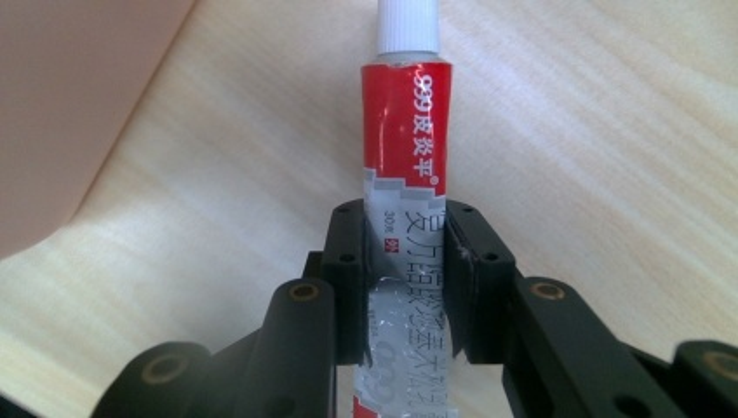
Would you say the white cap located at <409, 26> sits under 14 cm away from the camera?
Yes
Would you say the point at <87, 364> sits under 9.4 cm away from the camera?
No
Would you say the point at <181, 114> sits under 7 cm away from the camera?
No
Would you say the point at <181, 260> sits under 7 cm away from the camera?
No
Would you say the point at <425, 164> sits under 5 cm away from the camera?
No
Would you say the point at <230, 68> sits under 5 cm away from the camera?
No
